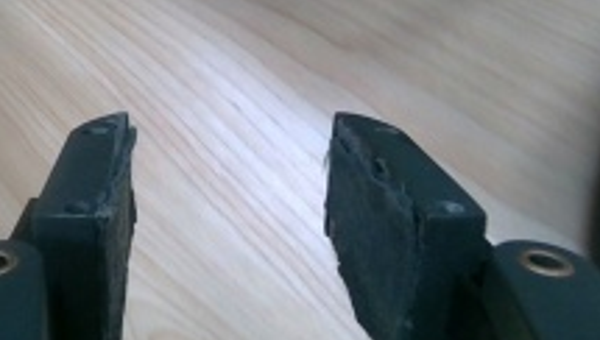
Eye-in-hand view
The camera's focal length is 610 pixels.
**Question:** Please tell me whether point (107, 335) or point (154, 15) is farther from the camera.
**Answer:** Point (154, 15)

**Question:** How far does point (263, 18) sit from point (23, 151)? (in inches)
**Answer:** 4.7 inches

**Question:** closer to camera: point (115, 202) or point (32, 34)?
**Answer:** Point (115, 202)

